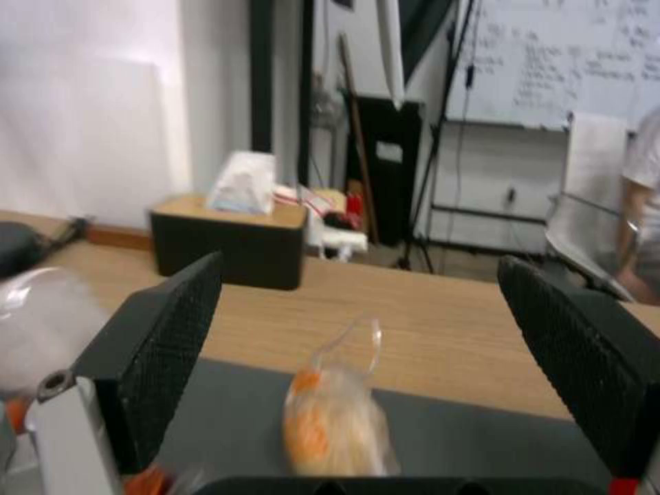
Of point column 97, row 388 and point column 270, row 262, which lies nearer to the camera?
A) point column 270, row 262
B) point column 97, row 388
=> B
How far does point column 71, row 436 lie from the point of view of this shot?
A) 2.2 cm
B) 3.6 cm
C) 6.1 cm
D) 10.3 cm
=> C
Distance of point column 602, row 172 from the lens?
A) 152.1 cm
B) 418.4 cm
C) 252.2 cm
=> A
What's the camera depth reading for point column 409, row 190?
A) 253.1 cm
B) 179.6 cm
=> A
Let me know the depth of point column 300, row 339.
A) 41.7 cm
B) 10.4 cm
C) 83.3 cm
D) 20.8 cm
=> A
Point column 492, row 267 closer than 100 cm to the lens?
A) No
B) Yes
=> A
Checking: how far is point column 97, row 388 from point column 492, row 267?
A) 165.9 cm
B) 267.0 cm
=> B
